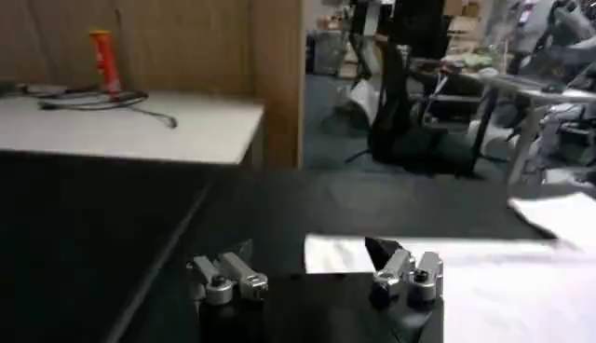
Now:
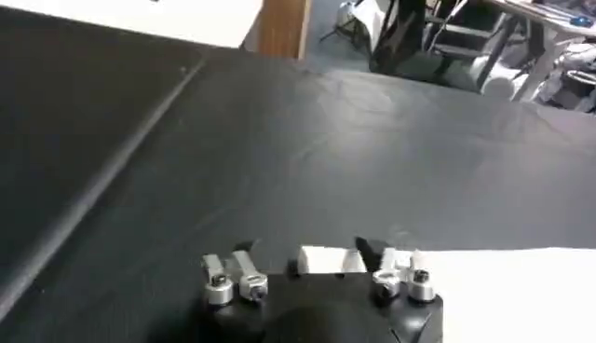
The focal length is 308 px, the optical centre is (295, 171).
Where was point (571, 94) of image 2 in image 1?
[571, 145]
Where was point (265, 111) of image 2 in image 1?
[264, 226]
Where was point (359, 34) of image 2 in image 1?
[357, 113]
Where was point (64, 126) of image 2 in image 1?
[102, 262]
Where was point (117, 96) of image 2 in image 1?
[143, 228]
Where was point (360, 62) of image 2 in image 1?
[360, 139]
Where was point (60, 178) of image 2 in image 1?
[99, 312]
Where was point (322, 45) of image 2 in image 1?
[324, 126]
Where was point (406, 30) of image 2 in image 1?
[394, 113]
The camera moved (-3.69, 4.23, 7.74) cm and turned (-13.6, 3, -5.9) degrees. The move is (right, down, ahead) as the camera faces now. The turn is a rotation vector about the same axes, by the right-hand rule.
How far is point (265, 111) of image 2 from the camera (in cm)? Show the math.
Match in image 1: (264, 226)
Lens distortion: small
With the camera's turn undone = (264, 226) rotated by (13.6, -3, 5.9) degrees = (246, 148)
Parallax in y = 148 - 111 = 37 px
Pixels from centre = 148 - 171 = -23 px
Depth = (focal length · move down - pixels from centre · move ahead) / parallax = (308 · 4.23 - (-23) · 7.74) / 37 = (1302.84 - (-178.02)) / 37 = 1480.86 / 37 = 40.0 cm
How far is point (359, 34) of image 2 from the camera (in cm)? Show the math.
Match in image 1: (357, 113)
Lens distortion: small
With the camera's turn undone = (357, 113) rotated by (13.6, -3, 5.9) degrees = (354, 40)
Parallax in y = 40 - 34 = 6 px, too small to triangulate
Depth ≈ 339.4 cm
